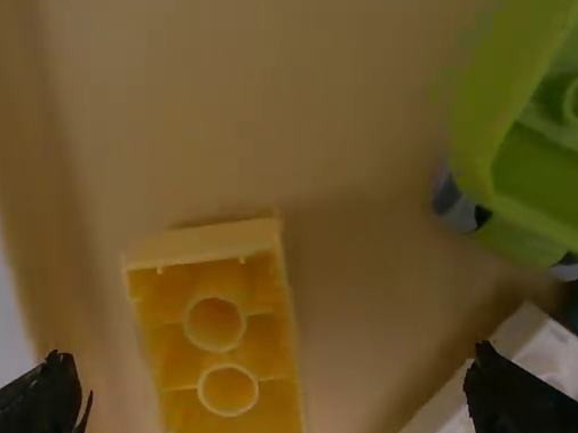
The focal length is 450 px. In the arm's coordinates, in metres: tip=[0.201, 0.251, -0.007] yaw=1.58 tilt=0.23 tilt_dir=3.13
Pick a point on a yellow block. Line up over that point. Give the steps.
Yellow block: at (215, 333)
Where the gripper would land: (267, 362)
Gap right in the image: about -0.011 m
Gap up in the image: about 0.007 m
Image right, in the arm's axes = (cos(yaw), sin(yaw)) = (cos(1.58), sin(1.58)) = (-0.009, 1.000)
Image up, in the arm's axes = (-sin(yaw), cos(yaw)) = (-1.000, -0.009)
Move = gap right * image right + gap up * image up = -0.011 * (-0.009, 1.000) + 0.007 * (-1.000, -0.009) = (-0.007, -0.011) m
New position = tip + move = (0.201, 0.251) + (-0.007, -0.011) = (0.194, 0.240) m
Length of the move = sqrt((-0.007)^2 + (-0.011)^2) = 0.013 m
Already lined up (within 0.02 m)? 0.013 < 0.02, so yes
